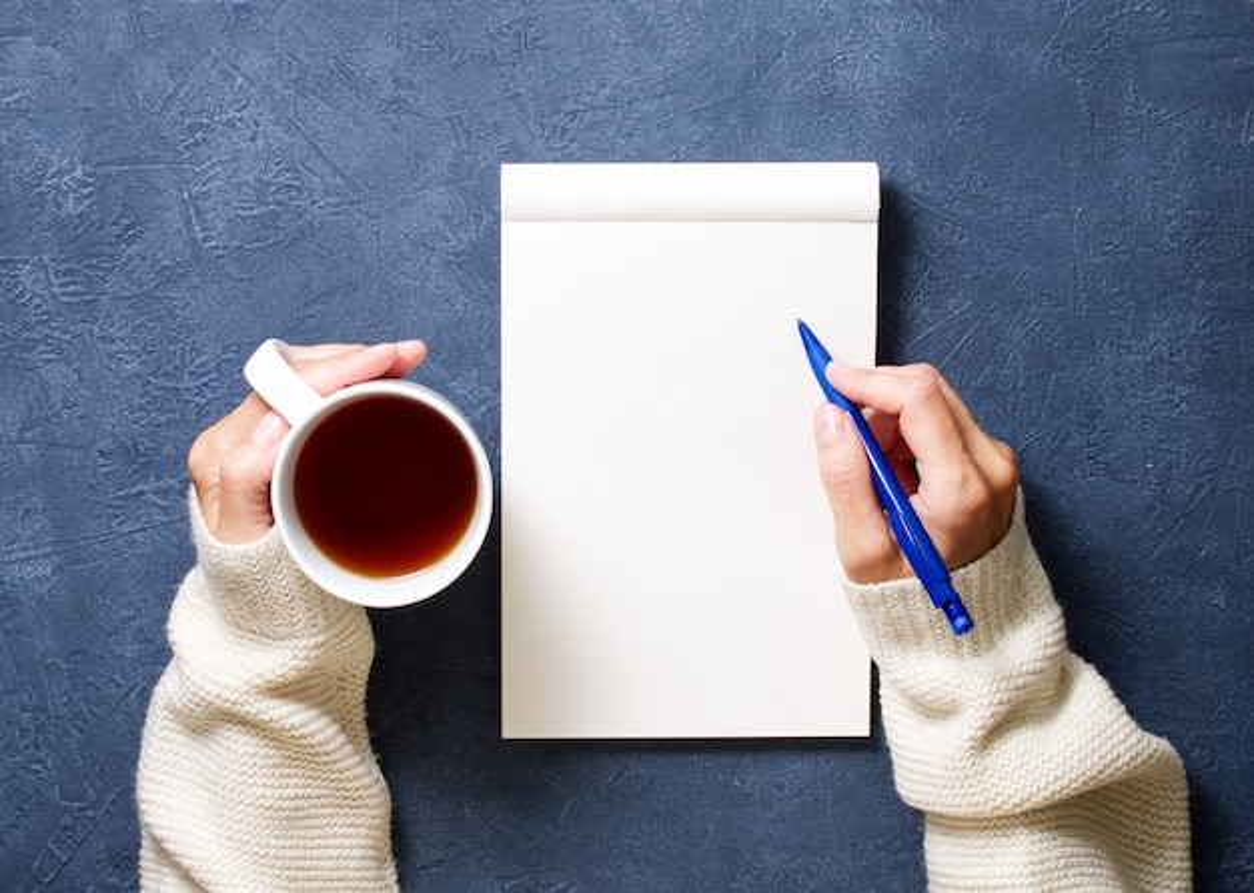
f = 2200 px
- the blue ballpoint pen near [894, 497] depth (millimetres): 783
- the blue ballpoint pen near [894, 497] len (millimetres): 125
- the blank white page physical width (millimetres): 120
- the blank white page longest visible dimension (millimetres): 220
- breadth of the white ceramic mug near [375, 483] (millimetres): 78
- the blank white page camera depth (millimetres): 845
